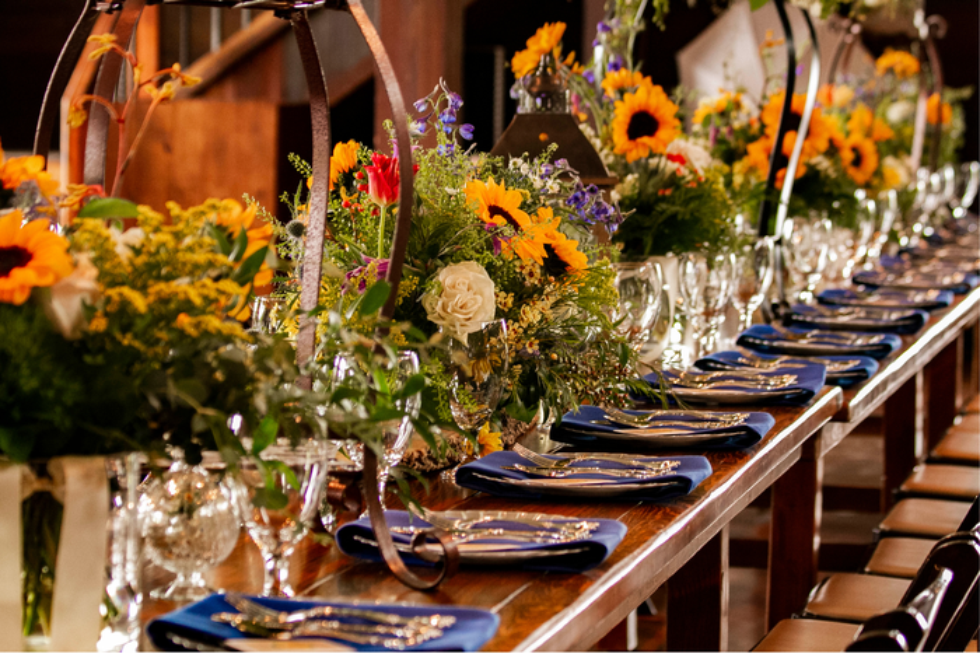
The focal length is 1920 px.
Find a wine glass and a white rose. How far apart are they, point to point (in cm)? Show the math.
Wine glass: pixel (282, 502), depth ≈ 164.2 cm
White rose: pixel (73, 297), depth ≈ 157.9 cm
Offset across the image ≈ 23.9 cm
Depth offset = 164.2 − 157.9 = 6.3 cm
Distance = √(offset across the image² + depth offset²) = √(23.9² + 6.3²) = 24.7 cm
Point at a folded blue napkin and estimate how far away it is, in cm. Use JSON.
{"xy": [557, 562], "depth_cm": 178.7}
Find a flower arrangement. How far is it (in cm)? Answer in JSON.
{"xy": [475, 262], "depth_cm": 213.0}
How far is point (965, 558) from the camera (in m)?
1.83
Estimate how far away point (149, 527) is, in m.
1.65
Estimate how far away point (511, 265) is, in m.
2.24
